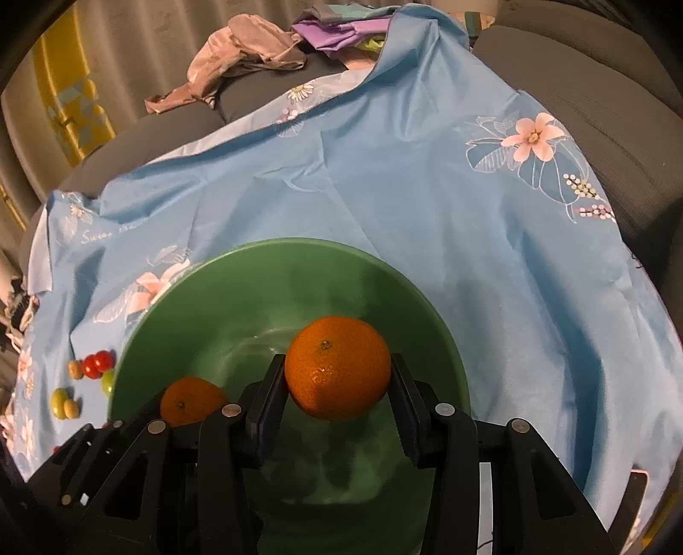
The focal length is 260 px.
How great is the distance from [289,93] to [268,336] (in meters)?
0.448

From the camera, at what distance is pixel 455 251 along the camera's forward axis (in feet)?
0.809

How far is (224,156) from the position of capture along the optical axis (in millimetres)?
430

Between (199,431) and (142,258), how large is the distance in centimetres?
38.7

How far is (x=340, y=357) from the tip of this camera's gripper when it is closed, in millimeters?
38

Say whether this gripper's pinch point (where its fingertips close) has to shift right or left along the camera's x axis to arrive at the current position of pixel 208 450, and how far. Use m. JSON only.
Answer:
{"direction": "left", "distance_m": 0.038}

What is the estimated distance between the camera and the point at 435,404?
0.083 m

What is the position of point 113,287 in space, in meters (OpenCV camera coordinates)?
(-0.350, -0.008, 0.294)

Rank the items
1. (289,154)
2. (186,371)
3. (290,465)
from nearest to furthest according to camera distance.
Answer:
(290,465) → (186,371) → (289,154)

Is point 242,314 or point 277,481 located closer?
point 277,481

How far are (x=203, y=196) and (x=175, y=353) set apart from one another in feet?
1.093

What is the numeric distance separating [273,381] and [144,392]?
0.125 meters

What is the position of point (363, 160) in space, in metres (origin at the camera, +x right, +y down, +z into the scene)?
(0.036, -0.205, 0.371)

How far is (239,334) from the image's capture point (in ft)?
0.661

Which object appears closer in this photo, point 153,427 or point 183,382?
point 153,427

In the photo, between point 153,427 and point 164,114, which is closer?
point 153,427

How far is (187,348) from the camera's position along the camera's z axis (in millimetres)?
178

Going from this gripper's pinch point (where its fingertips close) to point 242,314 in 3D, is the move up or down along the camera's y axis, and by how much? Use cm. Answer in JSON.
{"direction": "up", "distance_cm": 2.0}

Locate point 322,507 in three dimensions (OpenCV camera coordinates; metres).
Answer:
(-0.012, 0.137, 0.127)

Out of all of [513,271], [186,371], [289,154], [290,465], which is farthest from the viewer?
[289,154]

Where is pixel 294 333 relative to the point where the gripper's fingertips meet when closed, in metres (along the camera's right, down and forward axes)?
(-0.037, -0.006, 0.070)

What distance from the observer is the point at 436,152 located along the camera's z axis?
0.357 meters

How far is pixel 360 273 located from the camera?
15.6 centimetres

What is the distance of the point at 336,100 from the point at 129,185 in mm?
440

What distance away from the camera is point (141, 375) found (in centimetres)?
13.9

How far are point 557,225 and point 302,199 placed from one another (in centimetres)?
31.5

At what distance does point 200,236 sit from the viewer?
312mm
